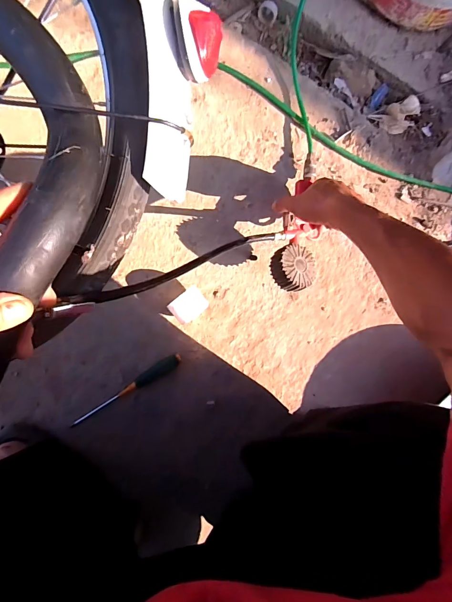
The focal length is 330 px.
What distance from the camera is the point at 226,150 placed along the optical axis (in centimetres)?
58.6

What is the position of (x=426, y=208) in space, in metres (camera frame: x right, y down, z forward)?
(0.380, -0.175, 0.627)

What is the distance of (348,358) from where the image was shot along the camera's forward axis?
2.045 ft

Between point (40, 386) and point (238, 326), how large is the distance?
34.5 centimetres

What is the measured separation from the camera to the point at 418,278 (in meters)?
0.309

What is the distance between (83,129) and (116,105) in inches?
1.90

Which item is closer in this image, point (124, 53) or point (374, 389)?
point (124, 53)

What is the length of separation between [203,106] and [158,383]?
1.612ft

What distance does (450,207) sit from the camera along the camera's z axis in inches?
24.23

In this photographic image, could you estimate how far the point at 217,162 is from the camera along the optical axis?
58.6 centimetres

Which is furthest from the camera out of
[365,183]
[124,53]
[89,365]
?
[365,183]

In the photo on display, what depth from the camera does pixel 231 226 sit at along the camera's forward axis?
59.1 centimetres

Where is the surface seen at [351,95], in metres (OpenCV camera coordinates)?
(0.240, -0.392, 0.634)

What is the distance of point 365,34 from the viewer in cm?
60.3

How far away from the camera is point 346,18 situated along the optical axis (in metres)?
0.600

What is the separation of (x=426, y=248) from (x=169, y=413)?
1.542 feet

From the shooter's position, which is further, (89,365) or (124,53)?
(89,365)

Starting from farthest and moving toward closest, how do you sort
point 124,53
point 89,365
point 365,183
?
point 365,183 → point 89,365 → point 124,53

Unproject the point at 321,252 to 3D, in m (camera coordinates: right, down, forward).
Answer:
(0.176, -0.090, 0.610)

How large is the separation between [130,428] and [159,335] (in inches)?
6.50

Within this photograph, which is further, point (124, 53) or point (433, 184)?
point (433, 184)

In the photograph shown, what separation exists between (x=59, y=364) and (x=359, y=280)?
54.8 centimetres

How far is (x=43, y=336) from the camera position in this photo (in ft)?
1.085
